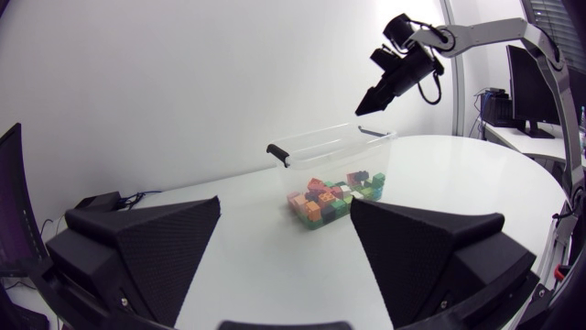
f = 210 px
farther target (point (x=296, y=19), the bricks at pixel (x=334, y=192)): point (x=296, y=19)
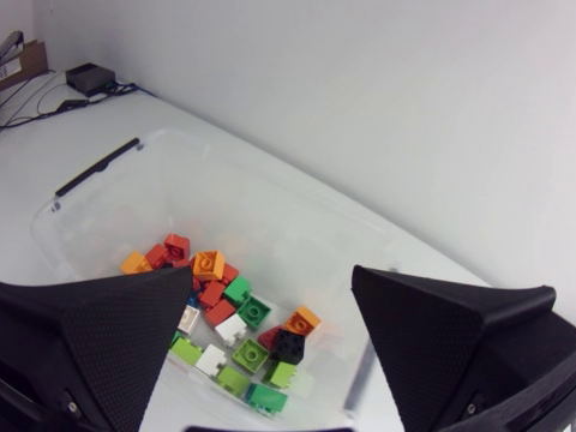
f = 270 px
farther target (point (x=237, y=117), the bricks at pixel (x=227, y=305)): point (x=237, y=117)
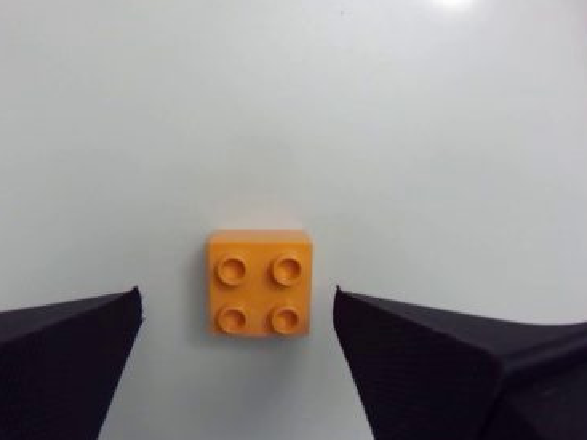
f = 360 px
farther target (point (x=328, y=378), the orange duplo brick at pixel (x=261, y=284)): point (x=328, y=378)
